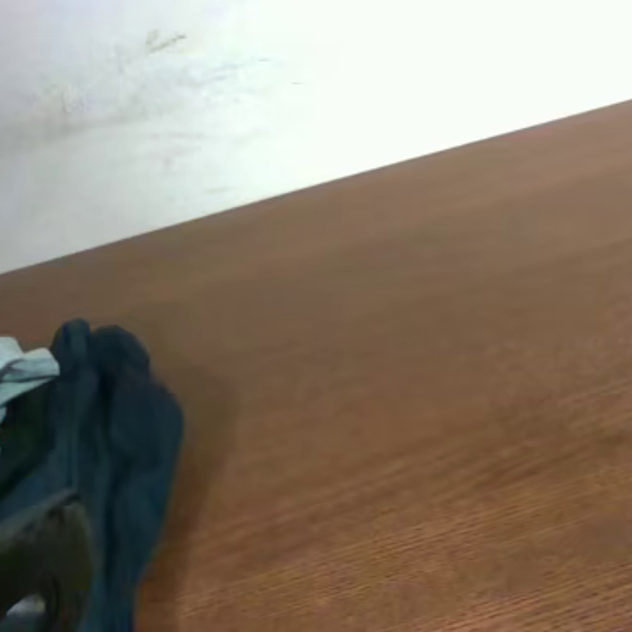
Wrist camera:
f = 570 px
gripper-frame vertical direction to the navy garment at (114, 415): down
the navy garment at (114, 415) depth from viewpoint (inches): 12.8
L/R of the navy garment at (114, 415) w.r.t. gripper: left
